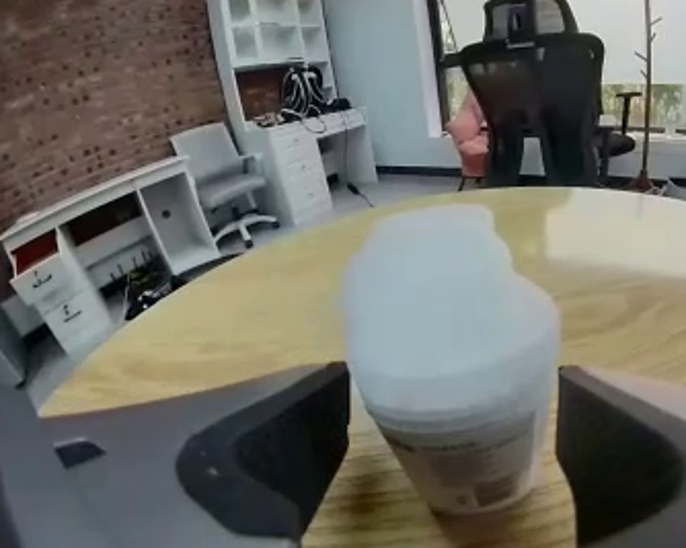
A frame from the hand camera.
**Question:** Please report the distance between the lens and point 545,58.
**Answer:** I'd say 68.4 centimeters.

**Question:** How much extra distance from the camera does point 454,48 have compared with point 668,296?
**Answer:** 213.9 centimeters behind.

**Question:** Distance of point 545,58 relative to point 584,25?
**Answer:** I get 172.6 centimeters.

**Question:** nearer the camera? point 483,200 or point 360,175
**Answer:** Point 483,200 is closest.

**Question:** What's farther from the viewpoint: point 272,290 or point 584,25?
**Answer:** Point 584,25 is farther.

